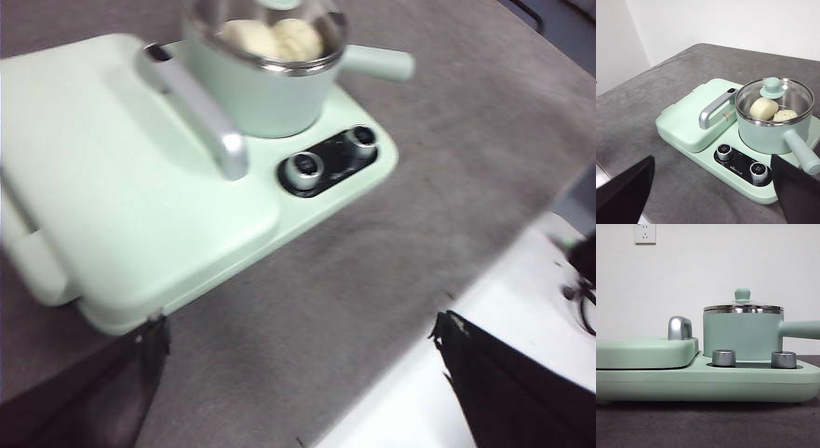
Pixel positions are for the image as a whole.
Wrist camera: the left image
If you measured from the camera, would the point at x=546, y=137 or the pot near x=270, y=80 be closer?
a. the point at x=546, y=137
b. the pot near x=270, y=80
b
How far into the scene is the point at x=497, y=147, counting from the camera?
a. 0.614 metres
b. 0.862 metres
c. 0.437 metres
a
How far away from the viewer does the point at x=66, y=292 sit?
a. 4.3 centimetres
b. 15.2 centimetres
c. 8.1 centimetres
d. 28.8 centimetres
d
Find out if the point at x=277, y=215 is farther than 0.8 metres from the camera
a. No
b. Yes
a
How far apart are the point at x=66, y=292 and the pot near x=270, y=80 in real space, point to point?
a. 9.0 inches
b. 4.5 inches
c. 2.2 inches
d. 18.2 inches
a
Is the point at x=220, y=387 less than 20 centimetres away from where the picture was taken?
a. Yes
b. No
b
